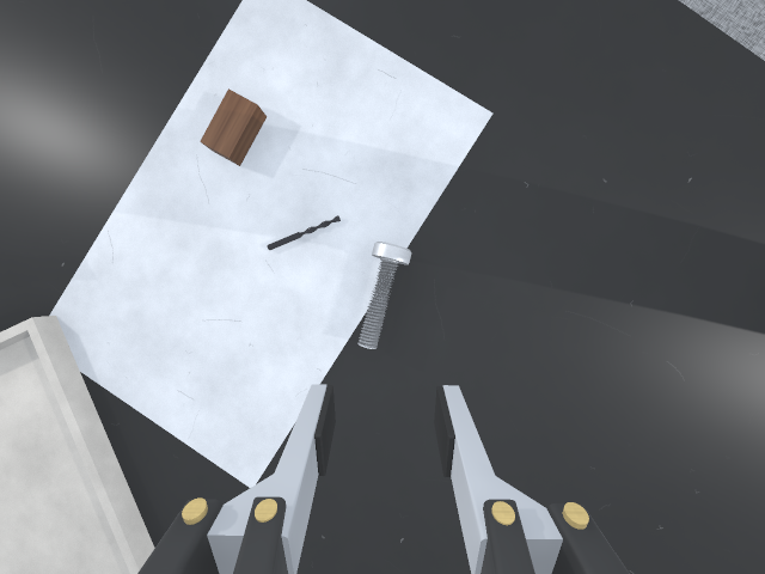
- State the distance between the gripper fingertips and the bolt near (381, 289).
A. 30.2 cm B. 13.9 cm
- B
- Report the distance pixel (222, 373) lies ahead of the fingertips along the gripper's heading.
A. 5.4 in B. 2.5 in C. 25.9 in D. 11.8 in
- A
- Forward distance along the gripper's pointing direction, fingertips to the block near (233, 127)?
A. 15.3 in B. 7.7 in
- B
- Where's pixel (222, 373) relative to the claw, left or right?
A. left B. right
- A
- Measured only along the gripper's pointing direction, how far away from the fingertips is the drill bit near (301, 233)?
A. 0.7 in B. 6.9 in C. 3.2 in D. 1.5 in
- B
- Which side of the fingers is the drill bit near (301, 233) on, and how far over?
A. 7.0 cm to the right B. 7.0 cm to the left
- B
